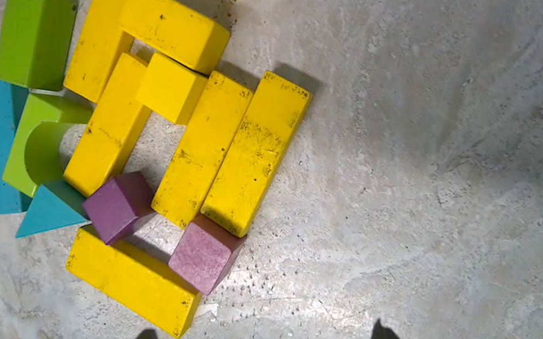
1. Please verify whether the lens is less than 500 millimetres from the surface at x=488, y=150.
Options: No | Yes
Yes
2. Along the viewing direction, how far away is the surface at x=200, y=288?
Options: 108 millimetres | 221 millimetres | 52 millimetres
221 millimetres
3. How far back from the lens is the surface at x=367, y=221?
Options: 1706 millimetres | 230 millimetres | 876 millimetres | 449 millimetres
230 millimetres
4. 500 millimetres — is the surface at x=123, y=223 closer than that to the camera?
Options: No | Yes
Yes
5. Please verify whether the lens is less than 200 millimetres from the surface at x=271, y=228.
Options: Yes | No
No
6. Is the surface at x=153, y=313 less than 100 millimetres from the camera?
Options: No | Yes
No
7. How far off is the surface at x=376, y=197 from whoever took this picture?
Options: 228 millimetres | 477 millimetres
228 millimetres
